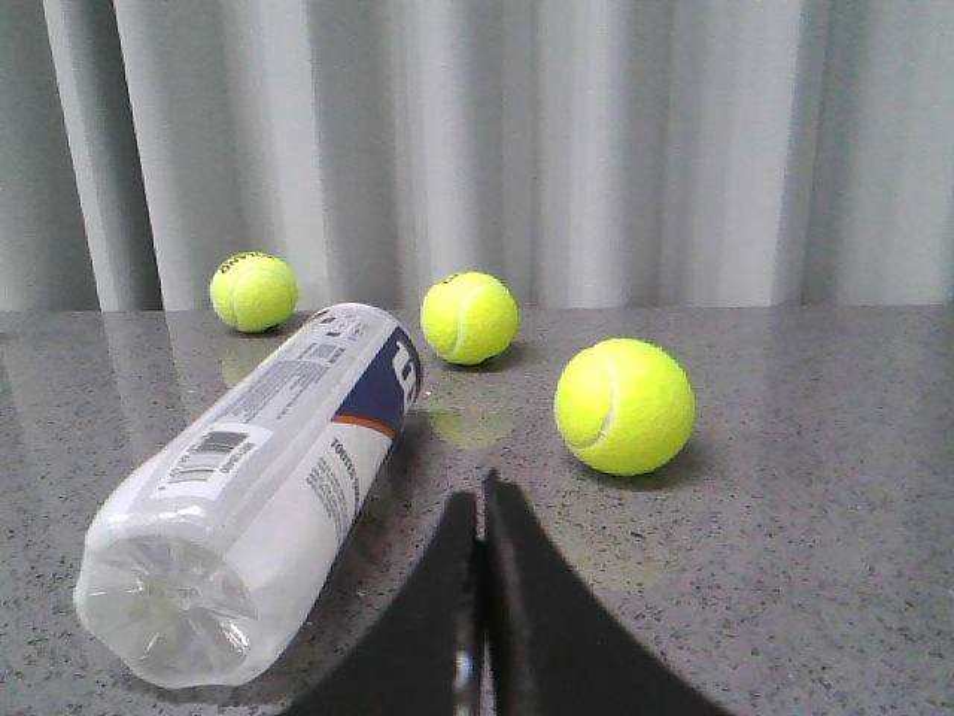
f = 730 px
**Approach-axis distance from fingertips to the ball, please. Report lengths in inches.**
about 8.0 inches

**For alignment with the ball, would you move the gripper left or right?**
right

